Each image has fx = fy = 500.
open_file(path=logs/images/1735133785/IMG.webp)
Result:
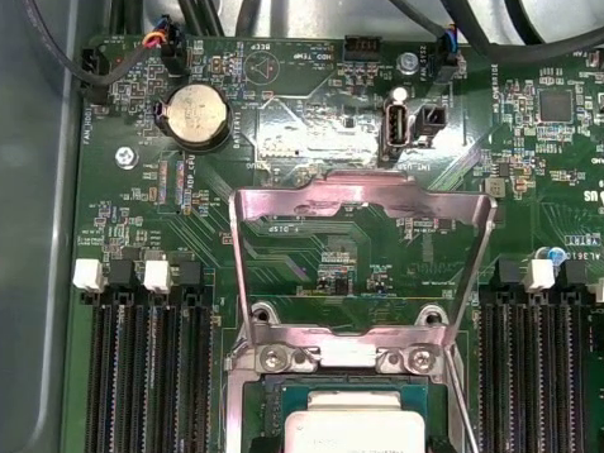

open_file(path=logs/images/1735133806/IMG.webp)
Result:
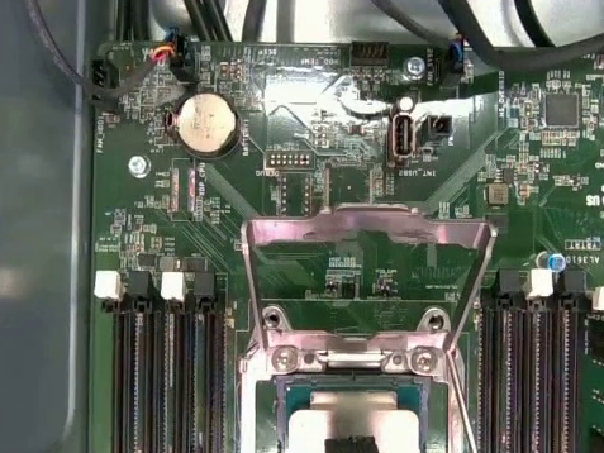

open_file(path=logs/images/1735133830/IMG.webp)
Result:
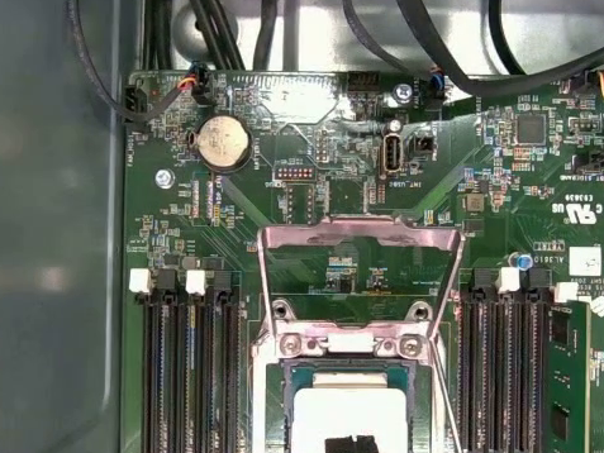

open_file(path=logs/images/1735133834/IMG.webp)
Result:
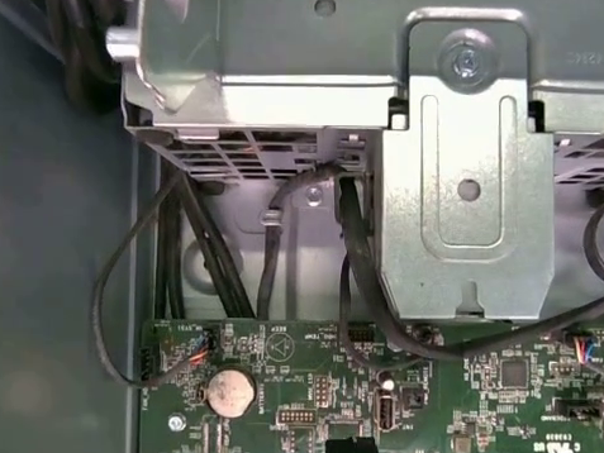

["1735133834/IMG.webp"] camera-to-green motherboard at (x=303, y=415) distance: 21.3 cm.
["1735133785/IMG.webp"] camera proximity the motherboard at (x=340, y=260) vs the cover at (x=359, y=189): The cover.
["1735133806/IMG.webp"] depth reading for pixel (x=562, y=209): 17.0 cm.
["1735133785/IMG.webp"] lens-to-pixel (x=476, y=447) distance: 15.3 cm.
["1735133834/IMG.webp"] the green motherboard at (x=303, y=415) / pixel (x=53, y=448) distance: 9.9 cm.
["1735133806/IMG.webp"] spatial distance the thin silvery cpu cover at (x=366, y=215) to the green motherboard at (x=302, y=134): 6.9 cm.
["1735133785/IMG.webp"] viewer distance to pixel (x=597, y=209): 16.6 cm.
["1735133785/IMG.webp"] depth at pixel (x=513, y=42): 18.9 cm.
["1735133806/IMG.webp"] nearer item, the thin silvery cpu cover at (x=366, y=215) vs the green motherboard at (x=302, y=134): The thin silvery cpu cover.
